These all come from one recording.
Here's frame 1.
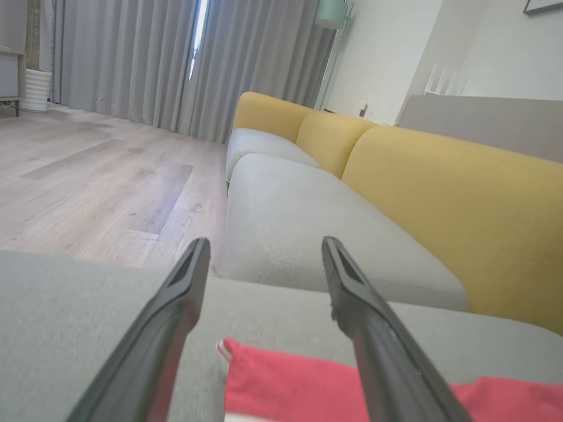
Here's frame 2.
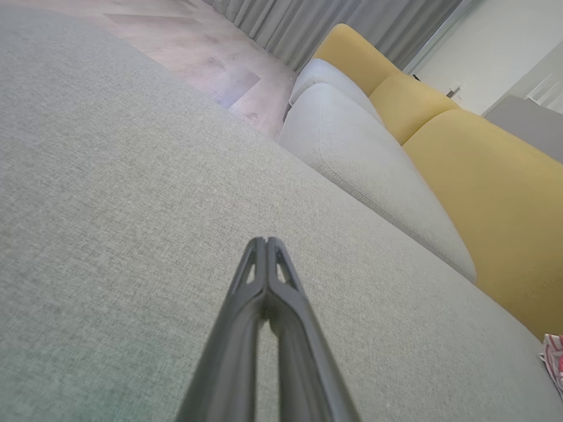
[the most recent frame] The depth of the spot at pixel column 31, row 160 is 14.5 cm.
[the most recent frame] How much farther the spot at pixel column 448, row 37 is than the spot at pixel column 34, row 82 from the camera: 258.8 cm.
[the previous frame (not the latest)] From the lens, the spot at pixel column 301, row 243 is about 63.3 cm away.
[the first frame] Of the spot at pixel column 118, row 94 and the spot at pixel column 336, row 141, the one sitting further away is the spot at pixel column 118, row 94.
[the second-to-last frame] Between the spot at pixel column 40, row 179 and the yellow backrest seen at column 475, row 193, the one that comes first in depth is the yellow backrest seen at column 475, row 193.
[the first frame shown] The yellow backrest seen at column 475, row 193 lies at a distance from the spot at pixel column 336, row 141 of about 109.7 cm.
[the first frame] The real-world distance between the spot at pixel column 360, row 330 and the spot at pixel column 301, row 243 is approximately 56.1 cm.
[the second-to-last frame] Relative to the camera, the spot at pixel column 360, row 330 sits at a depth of 7.4 cm.
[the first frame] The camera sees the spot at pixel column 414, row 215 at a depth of 103.0 cm.
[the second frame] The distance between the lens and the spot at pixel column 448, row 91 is 219.2 cm.
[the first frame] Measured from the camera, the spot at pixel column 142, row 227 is 117.3 cm away.
